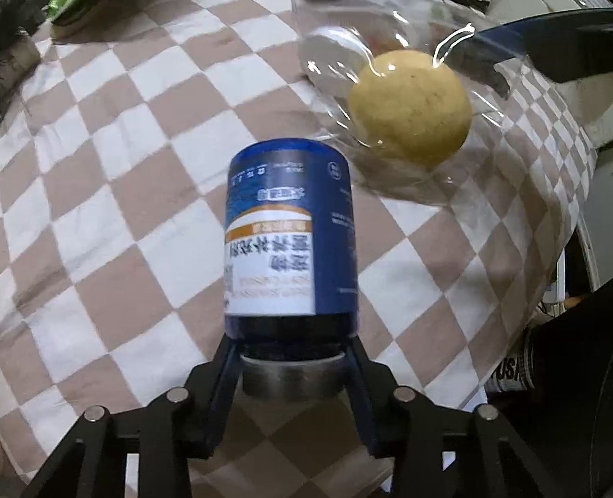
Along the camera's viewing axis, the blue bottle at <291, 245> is 10.0 cm out.
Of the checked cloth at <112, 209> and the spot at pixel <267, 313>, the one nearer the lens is the spot at pixel <267, 313>.
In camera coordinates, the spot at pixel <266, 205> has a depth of 10.3 cm.
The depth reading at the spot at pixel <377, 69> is 11.9 cm.
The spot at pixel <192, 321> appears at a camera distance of 12.2 cm.
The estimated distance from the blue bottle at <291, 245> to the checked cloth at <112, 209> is 9.9 cm.
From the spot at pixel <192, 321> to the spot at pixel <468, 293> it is 16.1 cm.
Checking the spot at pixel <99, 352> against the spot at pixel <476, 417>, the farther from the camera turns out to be the spot at pixel <99, 352>.
